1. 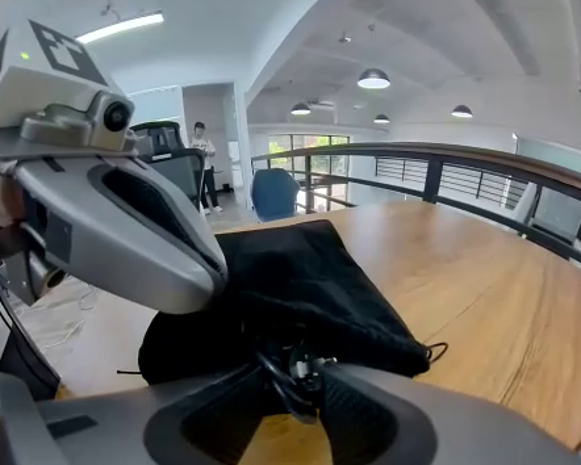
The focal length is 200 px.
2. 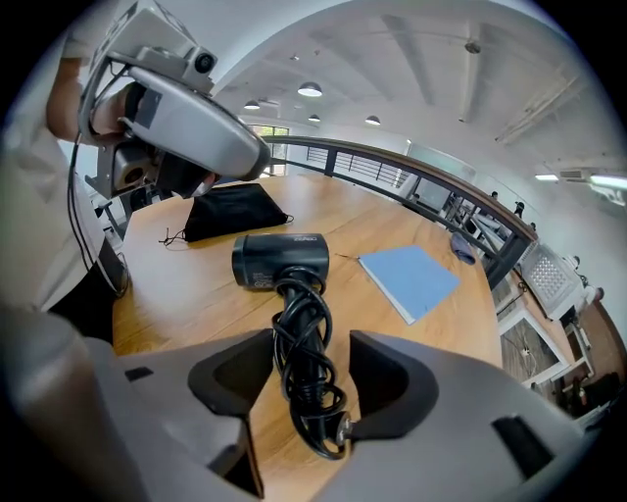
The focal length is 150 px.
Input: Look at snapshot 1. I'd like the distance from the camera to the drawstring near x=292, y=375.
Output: 9 cm
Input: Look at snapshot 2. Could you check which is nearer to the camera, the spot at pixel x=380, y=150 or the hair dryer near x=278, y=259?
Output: the hair dryer near x=278, y=259
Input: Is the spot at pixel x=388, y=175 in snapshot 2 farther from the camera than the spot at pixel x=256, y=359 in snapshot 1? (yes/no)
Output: yes
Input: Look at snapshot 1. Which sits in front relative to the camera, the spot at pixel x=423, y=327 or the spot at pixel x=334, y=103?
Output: the spot at pixel x=423, y=327
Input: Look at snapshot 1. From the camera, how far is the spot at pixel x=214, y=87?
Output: 403 cm
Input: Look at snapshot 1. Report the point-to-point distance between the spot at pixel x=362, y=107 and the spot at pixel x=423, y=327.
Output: 660 cm
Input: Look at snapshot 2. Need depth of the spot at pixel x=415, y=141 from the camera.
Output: 367 cm
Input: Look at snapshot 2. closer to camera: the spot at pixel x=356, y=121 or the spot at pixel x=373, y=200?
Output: the spot at pixel x=373, y=200
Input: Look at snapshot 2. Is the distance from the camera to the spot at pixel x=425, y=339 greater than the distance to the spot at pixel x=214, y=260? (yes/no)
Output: no
